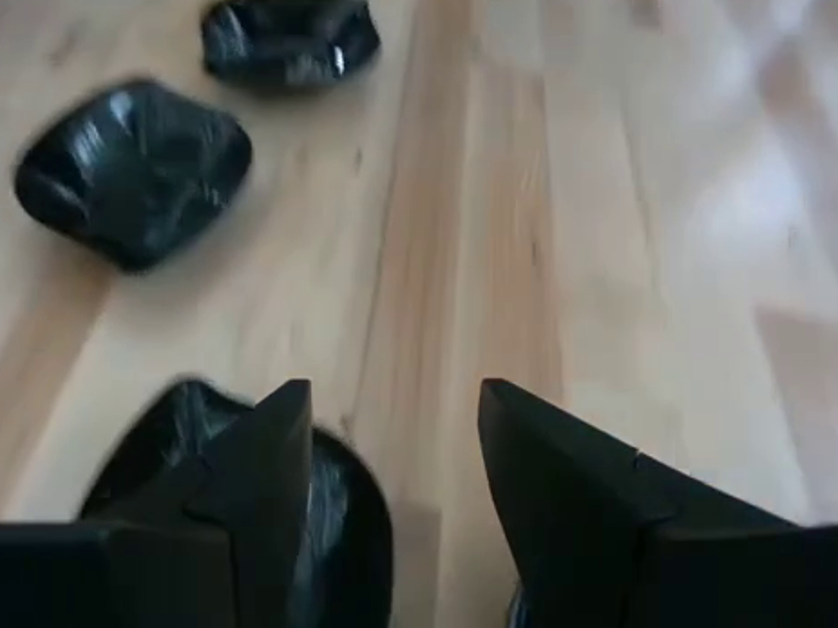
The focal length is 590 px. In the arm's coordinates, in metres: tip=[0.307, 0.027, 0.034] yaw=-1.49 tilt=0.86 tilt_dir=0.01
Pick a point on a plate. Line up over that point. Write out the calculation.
Plate: pixel (344, 520)
Where the gripper would land: (367, 484)
Gap right in the image ≈ -0.007 m
Gap up in the image ≈ -0.009 m
Image right, in the arm's axes = (cos(yaw), sin(yaw)) = (cos(-1.49), sin(-1.49)) = (0.081, -0.997)
Image up, in the arm's axes = (-sin(yaw), cos(yaw)) = (0.997, 0.081)
Move = gap right * image right + gap up * image up = -0.007 * (0.081, -0.997) + (-0.009) * (0.997, 0.081) = (-0.010, 0.006) m
Goal = tip + move = (0.307, 0.027) + (-0.010, 0.006) = (0.297, 0.033) m
Distance to move = sqrt((-0.010)^2 + 0.006^2) = 0.012 m
Lined up to begin with (within 0.02 m)? 0.012 < 0.02, so yes
